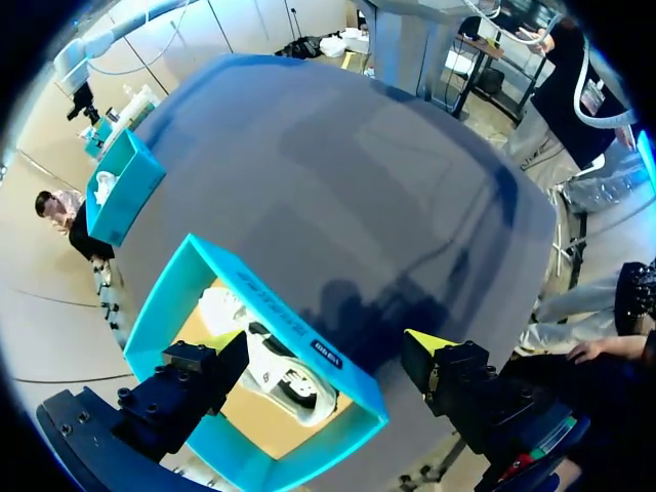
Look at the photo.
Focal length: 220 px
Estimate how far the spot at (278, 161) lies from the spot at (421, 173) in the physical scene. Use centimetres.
It comes to 32.0 centimetres.
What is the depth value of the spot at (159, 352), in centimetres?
It's roughly 33.4 centimetres from the lens.
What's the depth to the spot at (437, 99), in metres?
That's 1.442 metres.
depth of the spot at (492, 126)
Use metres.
The depth is 1.318 metres.
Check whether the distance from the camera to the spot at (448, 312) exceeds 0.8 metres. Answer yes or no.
No.
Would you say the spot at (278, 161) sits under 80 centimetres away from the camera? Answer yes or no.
Yes.
